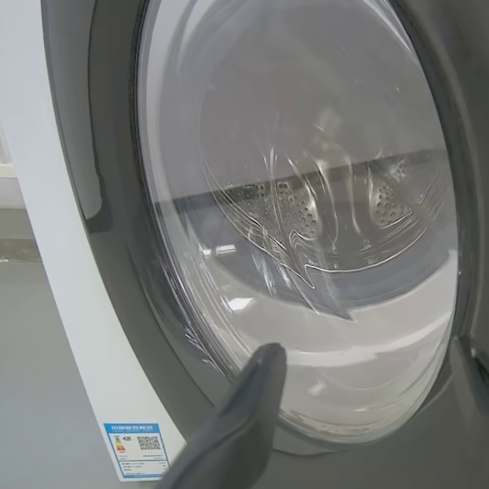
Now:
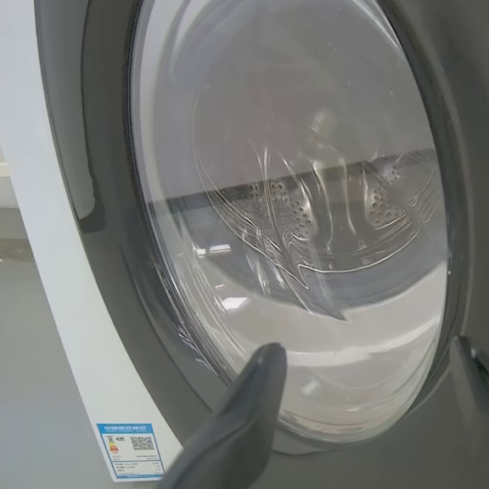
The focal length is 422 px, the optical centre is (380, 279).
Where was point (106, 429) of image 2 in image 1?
[113, 428]
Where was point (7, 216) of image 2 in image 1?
[14, 216]
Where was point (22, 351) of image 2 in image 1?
[29, 351]
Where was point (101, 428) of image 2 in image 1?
[108, 428]
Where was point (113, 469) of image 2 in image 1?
[120, 468]
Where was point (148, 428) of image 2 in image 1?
[155, 428]
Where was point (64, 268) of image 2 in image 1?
[70, 268]
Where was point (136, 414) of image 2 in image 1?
[143, 414]
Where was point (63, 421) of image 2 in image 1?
[69, 421]
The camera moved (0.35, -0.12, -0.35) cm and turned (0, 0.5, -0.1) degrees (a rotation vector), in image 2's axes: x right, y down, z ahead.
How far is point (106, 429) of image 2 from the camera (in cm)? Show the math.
Same point in image 1: (113, 428)
Lens distortion: small
With the camera's turn undone = (113, 428) rotated by (0, -0.5, 0.1) degrees = (108, 428)
Disparity in x = 108 - 106 = 2 px, too small to triangulate
Depth ≈ 51.1 cm
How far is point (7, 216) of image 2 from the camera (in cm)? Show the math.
Same point in image 1: (14, 216)
Lens distortion: too large to triangulate
Depth ≈ 121.5 cm
